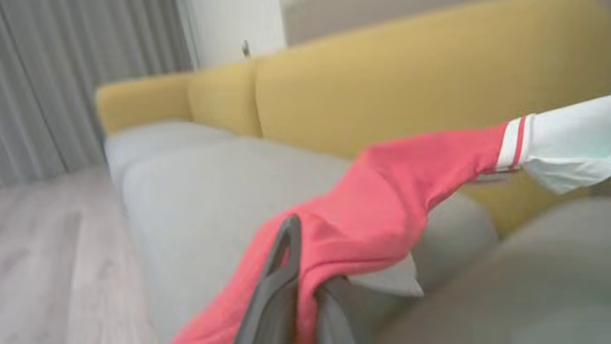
What's the depth to pixel (309, 73)? [m]
1.03 meters.
Find the distance between pixel (11, 48) and the camera. [m]
2.44 meters.
Compute the depth of pixel (117, 230) in camera coordinates. [m]
1.43 meters.
does the camera sit more than 5 meters from pixel (77, 198)
(Y/N)
N.
